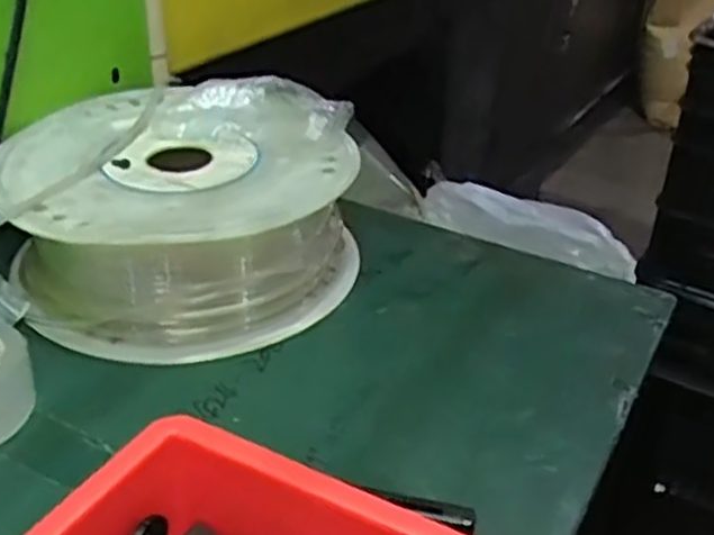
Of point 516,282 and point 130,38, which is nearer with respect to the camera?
point 516,282

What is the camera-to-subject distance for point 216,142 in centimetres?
76.3

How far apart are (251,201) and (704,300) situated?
57.8 cm

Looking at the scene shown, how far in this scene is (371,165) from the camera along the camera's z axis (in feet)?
5.727

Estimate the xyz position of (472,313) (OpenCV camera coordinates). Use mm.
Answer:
(98, 38, 709)

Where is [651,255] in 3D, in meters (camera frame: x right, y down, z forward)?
(0.349, -0.014, 0.988)

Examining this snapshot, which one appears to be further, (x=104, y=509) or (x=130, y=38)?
(x=130, y=38)

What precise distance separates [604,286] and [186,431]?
0.425 meters

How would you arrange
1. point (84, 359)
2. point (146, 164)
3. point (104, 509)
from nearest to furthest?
1. point (104, 509)
2. point (84, 359)
3. point (146, 164)

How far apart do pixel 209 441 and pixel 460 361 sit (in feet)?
0.814

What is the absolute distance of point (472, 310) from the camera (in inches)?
28.13

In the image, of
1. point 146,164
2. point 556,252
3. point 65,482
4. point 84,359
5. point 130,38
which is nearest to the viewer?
point 65,482

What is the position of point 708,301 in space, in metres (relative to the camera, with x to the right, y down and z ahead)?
(0.408, 0.040, 0.965)

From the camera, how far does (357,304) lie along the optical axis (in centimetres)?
72.7

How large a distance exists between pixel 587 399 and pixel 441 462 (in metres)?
0.139

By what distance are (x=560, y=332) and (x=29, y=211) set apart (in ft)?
1.396

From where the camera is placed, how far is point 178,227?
2.062 feet

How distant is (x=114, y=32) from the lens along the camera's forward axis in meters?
0.849

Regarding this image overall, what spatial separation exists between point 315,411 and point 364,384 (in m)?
0.046

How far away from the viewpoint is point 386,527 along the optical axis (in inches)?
16.89

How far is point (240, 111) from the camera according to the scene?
0.789 m

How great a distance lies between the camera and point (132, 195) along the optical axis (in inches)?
26.64

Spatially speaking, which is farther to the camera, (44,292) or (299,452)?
(44,292)
